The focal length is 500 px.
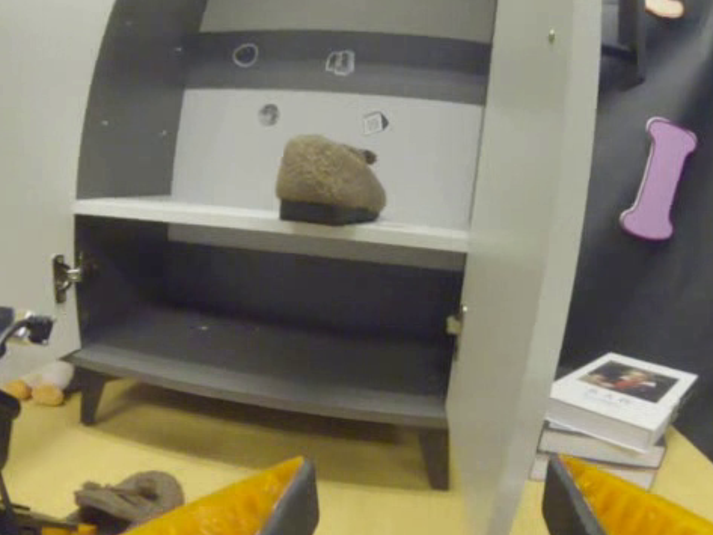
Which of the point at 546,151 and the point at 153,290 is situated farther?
the point at 153,290

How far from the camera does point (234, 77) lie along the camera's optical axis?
728mm

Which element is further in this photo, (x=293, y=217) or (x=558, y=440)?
(x=558, y=440)

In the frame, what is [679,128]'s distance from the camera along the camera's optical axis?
82.4 centimetres

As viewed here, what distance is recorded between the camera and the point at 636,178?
2.844 feet

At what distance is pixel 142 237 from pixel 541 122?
2.027ft

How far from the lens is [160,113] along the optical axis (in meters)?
0.681

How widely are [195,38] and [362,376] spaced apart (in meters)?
0.679

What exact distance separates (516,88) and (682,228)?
808 millimetres

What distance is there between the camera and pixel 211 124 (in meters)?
0.748

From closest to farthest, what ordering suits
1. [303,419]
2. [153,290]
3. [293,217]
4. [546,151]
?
[546,151]
[293,217]
[303,419]
[153,290]

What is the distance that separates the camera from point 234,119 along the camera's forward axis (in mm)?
741

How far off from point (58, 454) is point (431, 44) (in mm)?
830

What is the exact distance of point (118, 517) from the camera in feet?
1.011

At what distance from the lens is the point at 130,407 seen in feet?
2.001

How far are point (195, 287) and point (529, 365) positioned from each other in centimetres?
67.2

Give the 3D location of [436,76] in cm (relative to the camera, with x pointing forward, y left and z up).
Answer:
(68.3, -11.4, 33.5)

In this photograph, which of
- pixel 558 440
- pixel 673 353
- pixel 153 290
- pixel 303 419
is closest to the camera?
pixel 558 440

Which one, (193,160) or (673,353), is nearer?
(193,160)

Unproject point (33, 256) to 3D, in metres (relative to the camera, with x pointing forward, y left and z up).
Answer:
(0.444, 0.358, 0.015)

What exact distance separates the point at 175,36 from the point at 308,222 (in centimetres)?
50.0

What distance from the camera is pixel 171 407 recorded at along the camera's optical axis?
63.0 cm

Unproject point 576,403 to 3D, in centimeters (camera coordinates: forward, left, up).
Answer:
(51.2, -25.9, -18.6)
